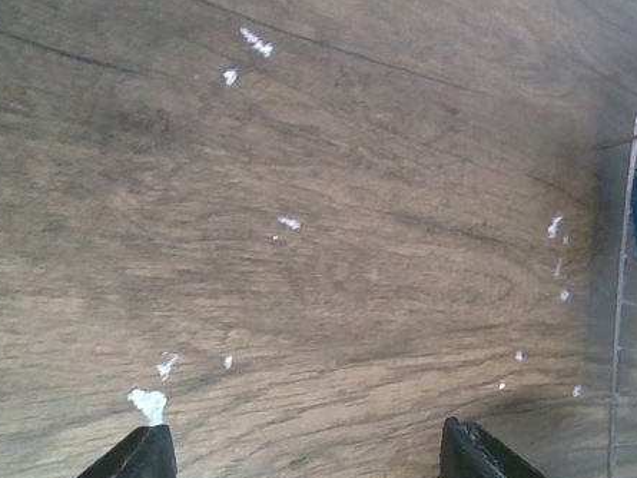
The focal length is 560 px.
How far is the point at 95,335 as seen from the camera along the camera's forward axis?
17.6cm

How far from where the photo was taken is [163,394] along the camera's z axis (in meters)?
0.19

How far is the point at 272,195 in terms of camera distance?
22.1 centimetres

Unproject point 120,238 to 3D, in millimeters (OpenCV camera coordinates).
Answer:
(-65, 0, 182)

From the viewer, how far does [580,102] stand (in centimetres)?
38.7

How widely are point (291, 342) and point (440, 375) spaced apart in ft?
0.32

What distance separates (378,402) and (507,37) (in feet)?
0.73

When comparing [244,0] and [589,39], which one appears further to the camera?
[589,39]

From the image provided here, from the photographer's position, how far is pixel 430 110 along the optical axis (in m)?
0.28

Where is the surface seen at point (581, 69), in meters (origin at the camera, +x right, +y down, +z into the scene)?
(0.181, -0.117, 0.390)

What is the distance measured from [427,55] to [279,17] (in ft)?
0.30

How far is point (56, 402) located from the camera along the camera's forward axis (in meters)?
0.17

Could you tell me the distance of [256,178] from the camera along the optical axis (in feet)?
0.71

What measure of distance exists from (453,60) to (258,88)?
0.419 feet

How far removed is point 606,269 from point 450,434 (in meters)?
0.37

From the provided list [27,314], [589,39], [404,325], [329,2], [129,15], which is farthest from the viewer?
[589,39]

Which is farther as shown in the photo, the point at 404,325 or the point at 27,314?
the point at 404,325

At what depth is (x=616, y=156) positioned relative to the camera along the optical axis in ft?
1.38

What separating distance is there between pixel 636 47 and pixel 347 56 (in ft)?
1.05

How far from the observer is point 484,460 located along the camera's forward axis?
0.246ft

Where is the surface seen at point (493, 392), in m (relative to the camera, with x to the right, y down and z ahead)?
(0.098, 0.086, 0.313)

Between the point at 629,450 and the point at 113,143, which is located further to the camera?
the point at 629,450

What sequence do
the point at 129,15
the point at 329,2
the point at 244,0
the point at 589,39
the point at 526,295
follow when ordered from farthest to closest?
the point at 589,39
the point at 526,295
the point at 329,2
the point at 244,0
the point at 129,15
